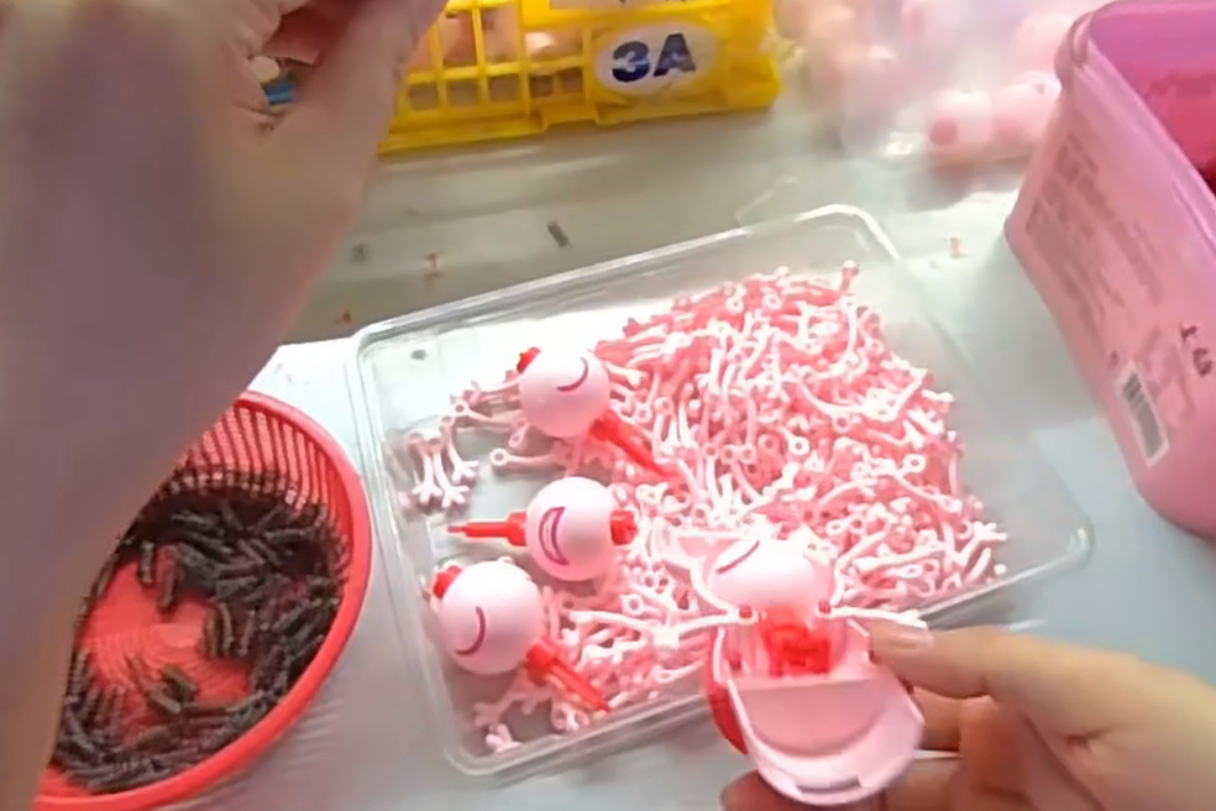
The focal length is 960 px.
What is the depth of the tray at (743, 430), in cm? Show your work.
Edges: (408, 643), (1029, 439)
Actual size ≈ 24.5 cm
Size in the image = √((1029 − 408)² + (643 − 439)²) = 654 px
Distance from the camera = focal length × actual size ÷ size in the image = 960 × 24.5 ÷ 654 = 36.0 cm
